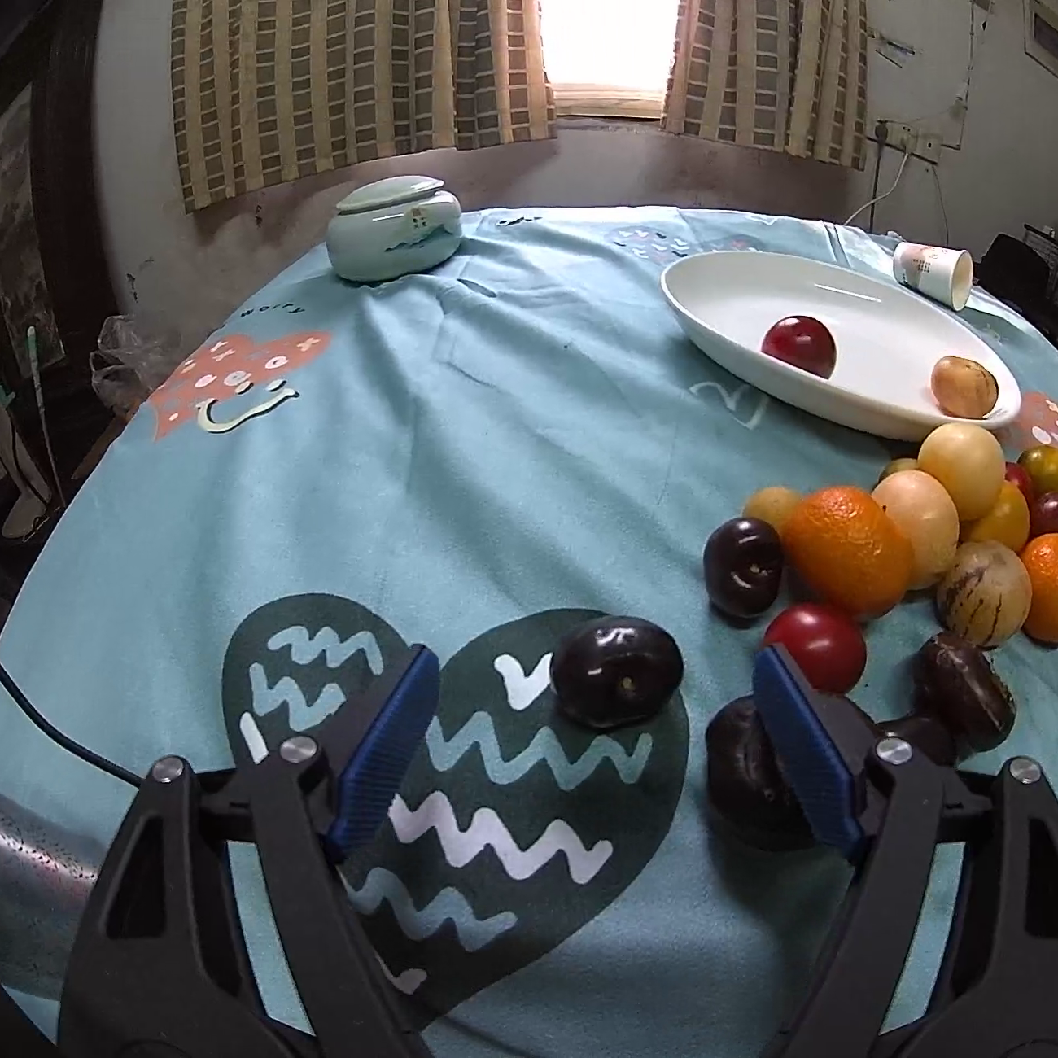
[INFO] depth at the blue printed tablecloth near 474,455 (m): 0.21
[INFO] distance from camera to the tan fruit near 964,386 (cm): 23
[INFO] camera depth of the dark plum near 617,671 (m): 0.12
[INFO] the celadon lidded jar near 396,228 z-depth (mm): 363
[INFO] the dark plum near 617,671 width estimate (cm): 4
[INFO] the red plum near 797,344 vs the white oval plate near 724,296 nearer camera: red plum
